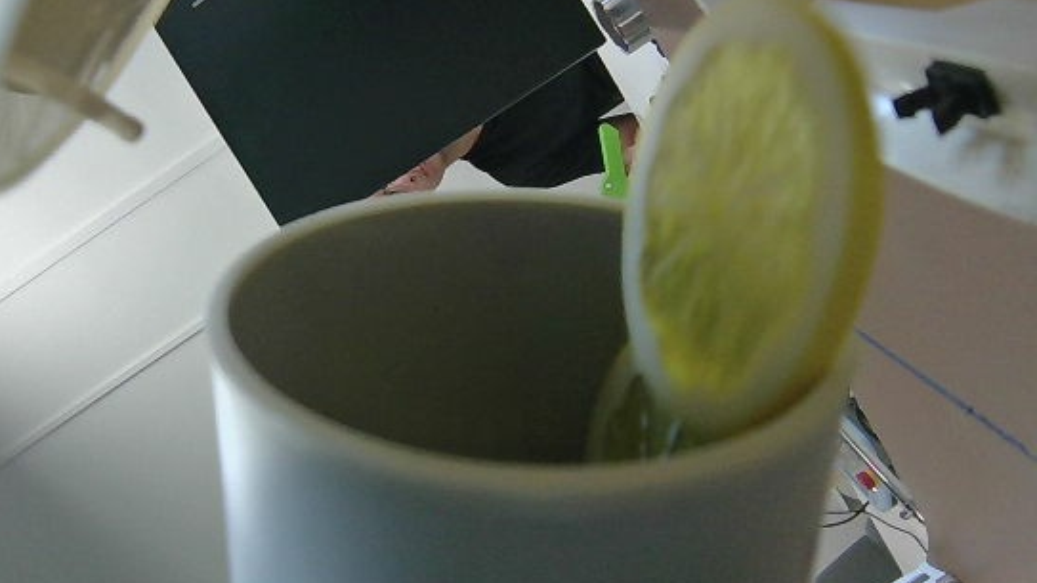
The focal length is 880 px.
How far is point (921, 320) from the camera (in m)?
0.579
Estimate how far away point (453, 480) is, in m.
0.085
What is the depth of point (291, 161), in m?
0.746
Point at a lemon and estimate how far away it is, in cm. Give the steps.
Pixel: (755, 180)
Edges: (627, 205), (878, 228)
Size in pixels = √((878 − 627)² + (228 − 205)²) = 252 px
Actual size ≈ 3.2 cm
Distance = focal length × actual size ÷ size in pixels = 880 × 3.2 ÷ 252 = 11.2 cm
